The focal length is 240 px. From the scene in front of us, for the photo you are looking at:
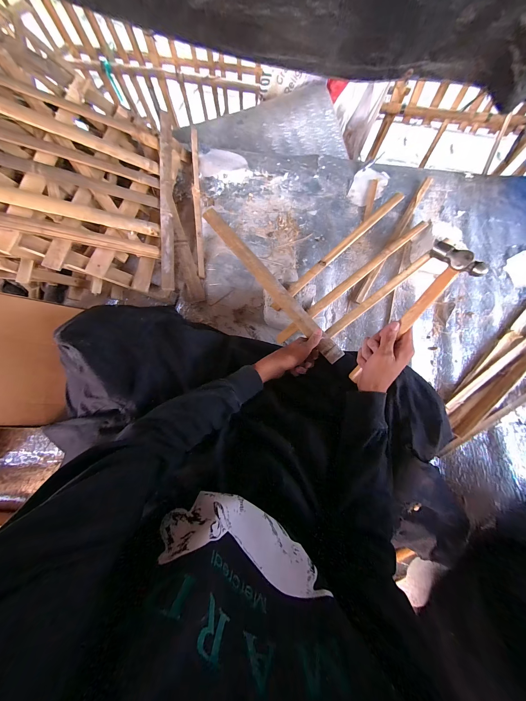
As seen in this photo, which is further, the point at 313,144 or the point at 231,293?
the point at 313,144

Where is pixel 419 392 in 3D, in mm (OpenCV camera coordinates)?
(296, 79, 460)

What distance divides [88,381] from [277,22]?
1265 mm

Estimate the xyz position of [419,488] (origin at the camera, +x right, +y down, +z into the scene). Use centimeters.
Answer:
(28.3, 25.0, 44.0)

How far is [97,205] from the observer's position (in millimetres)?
603

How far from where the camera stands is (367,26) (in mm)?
819

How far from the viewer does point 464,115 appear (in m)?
1.078

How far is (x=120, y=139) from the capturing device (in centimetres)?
67.4

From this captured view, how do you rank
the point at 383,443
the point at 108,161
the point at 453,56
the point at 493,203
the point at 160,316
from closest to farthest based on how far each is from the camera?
the point at 383,443, the point at 160,316, the point at 108,161, the point at 493,203, the point at 453,56

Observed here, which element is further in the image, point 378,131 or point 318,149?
point 378,131

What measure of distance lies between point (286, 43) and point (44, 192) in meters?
0.984

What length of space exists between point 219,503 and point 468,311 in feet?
2.555

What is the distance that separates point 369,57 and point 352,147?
11.57 inches

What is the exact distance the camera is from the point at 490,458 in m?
0.553

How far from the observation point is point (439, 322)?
2.189 feet

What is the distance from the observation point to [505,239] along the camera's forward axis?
0.711 metres

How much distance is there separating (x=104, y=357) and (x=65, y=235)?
0.332m

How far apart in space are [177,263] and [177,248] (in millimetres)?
39

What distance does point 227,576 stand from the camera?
0.257 meters

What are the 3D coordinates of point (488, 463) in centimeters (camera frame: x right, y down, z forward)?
(51.1, 25.6, 55.0)

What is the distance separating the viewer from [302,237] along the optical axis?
2.393 ft

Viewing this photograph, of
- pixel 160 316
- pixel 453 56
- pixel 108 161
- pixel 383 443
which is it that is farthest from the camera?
pixel 453 56

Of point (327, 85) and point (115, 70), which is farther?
point (115, 70)
